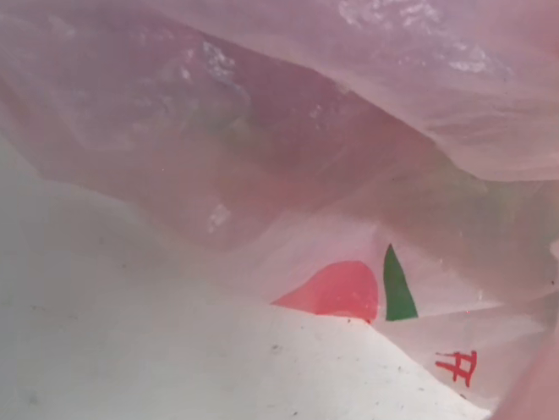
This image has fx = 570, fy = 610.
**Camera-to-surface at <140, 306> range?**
It's roughly 6.8 inches from the lens.

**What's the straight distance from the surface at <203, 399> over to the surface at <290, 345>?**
Around 1.1 inches.

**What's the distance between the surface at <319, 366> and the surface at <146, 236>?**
The distance is about 2.5 inches.

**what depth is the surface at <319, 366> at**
Somewhere near 7.6 inches.

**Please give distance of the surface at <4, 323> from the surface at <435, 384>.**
Around 5.2 inches, point to point.

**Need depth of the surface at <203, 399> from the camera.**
Looks like 7.0 inches.

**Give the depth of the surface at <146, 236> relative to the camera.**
Its depth is about 6.8 inches.

